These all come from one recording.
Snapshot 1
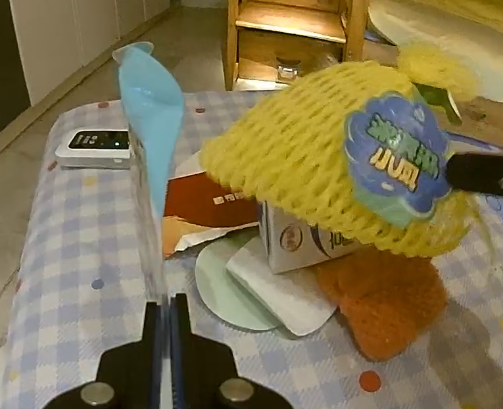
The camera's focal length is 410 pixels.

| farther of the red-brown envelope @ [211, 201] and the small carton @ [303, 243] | The red-brown envelope |
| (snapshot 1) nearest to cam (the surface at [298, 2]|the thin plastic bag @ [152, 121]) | The thin plastic bag @ [152, 121] |
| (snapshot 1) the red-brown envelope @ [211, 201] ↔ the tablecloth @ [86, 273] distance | 110 mm |
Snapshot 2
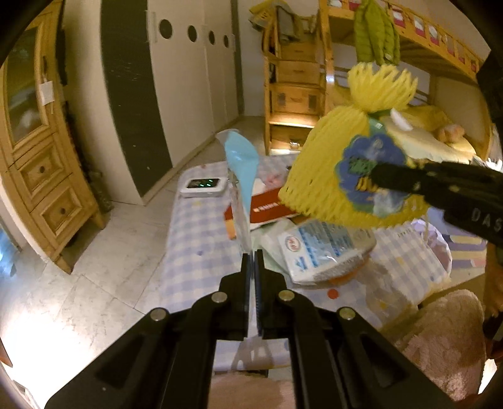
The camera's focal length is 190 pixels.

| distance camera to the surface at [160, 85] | 952 mm |
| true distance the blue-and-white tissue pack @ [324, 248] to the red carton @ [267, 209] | 130 mm |
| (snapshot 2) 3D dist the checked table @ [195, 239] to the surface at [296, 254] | 167 mm |
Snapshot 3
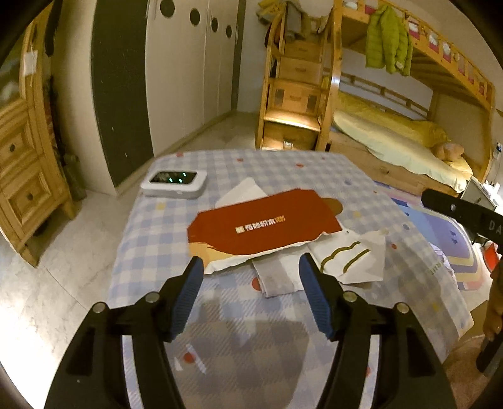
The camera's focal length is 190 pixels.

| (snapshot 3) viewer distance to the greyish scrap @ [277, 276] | 174 mm |
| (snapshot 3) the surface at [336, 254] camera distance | 195 mm |
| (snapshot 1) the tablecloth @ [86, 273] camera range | 272 mm |
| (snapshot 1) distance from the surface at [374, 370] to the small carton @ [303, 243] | 96 mm |
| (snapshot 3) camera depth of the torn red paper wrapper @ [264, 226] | 192 mm |
